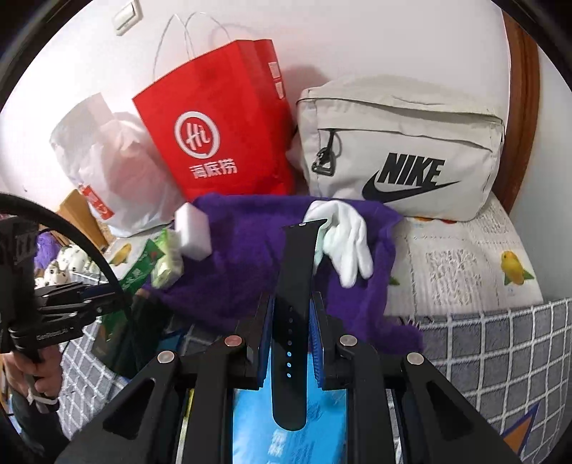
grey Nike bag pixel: (400,150)
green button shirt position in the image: not in the image
